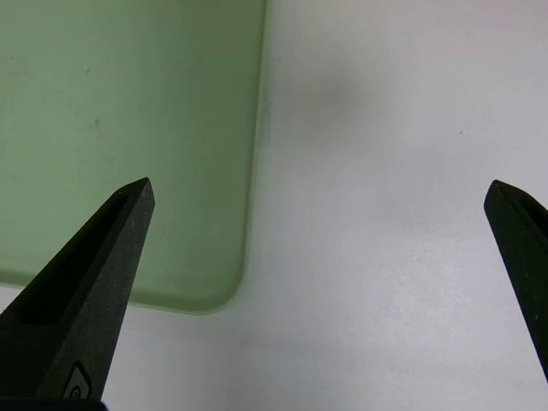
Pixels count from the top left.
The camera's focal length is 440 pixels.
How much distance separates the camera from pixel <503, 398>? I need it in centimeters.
26.9 cm

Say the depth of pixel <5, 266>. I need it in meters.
0.300 m

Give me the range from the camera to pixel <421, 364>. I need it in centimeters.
27.4 cm

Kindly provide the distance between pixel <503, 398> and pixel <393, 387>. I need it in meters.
0.069 m

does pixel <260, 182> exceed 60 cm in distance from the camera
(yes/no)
no

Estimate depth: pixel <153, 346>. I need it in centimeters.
29.4 cm

